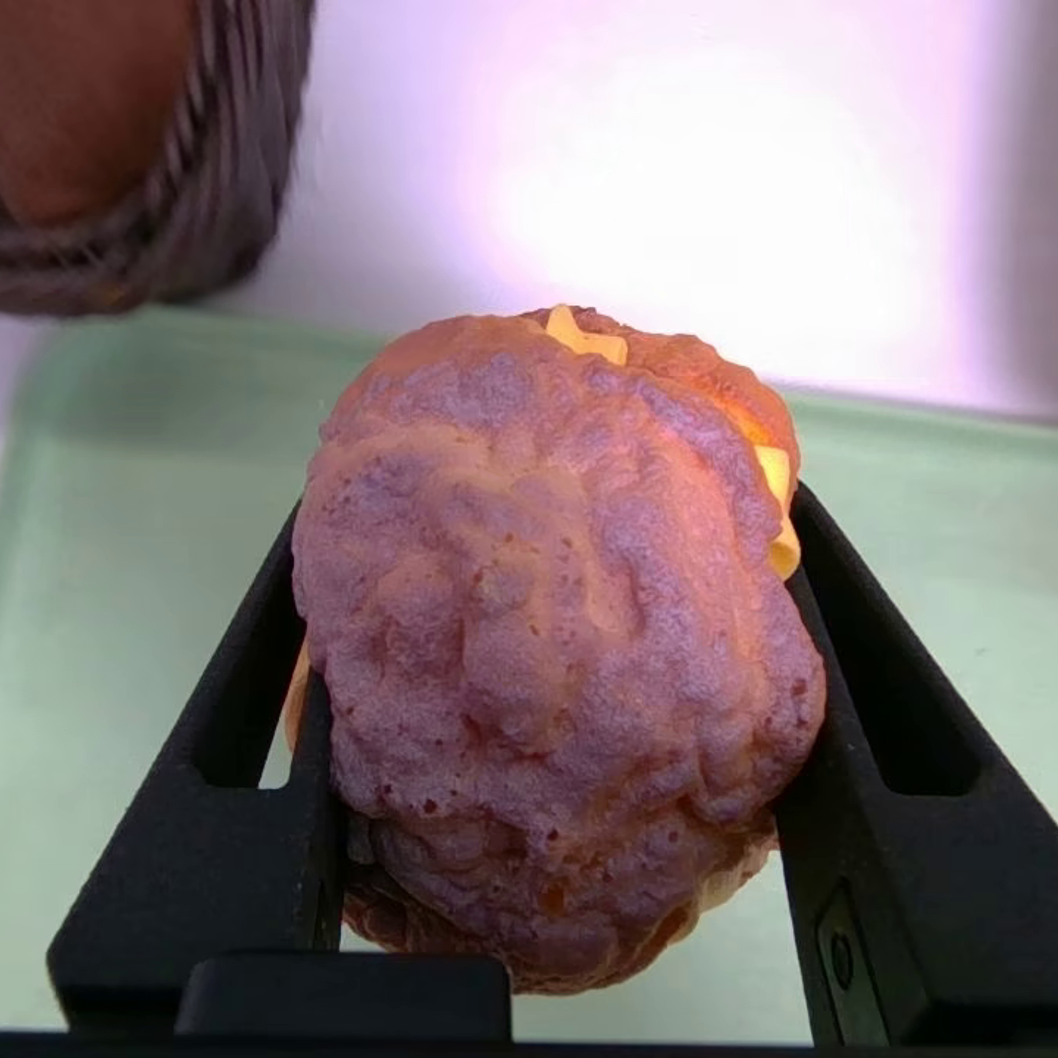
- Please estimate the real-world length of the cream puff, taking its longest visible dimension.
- 7.6 cm
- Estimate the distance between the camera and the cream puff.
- 8.3 cm
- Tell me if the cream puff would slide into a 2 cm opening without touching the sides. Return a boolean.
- False
